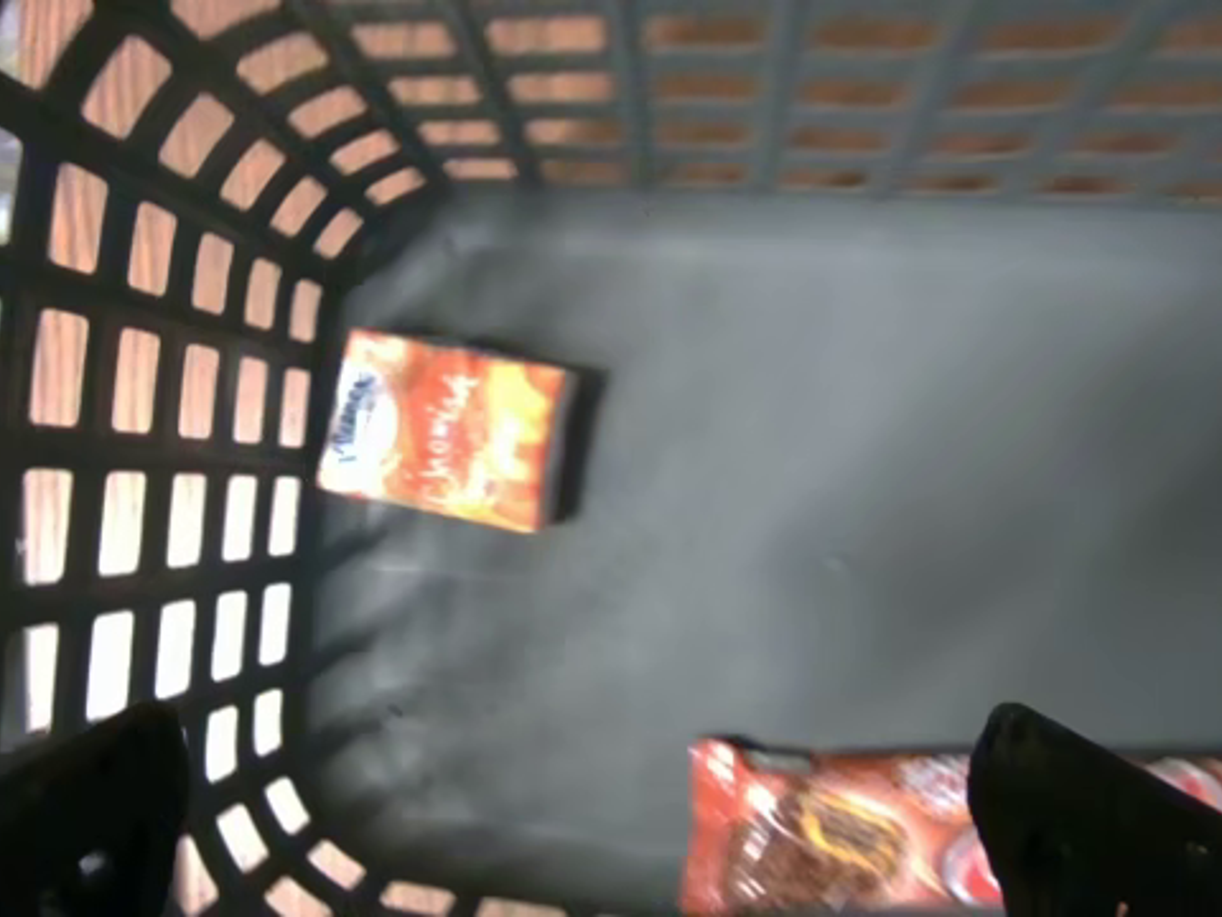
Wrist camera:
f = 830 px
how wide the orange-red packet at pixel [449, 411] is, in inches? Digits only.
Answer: 2.0
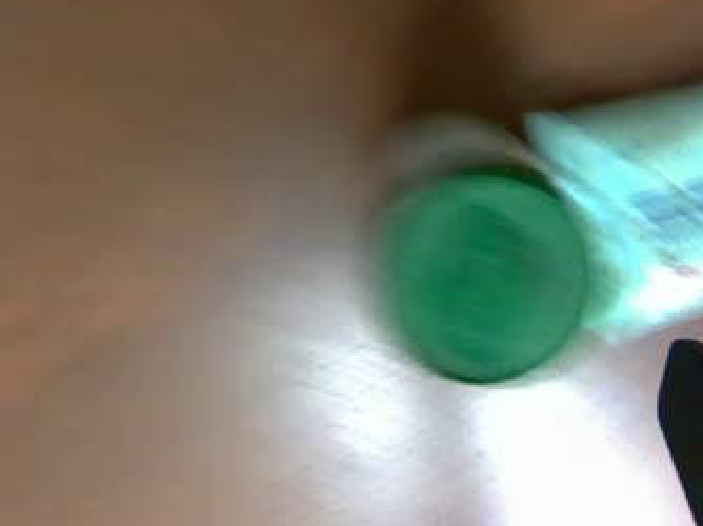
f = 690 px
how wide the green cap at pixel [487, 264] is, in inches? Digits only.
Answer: 2.2
